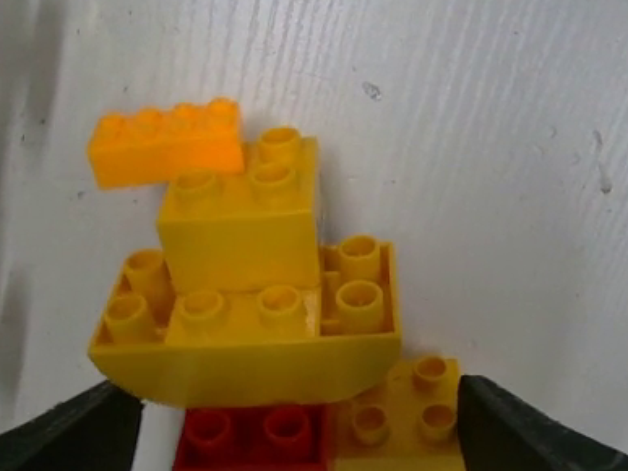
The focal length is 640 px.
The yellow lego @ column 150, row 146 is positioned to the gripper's left.
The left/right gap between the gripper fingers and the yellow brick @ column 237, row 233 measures 1.0 cm to the left.
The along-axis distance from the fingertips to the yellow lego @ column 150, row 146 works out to 2.7 cm.
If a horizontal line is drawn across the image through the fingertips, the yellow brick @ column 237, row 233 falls above it.
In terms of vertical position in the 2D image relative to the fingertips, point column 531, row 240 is further up.
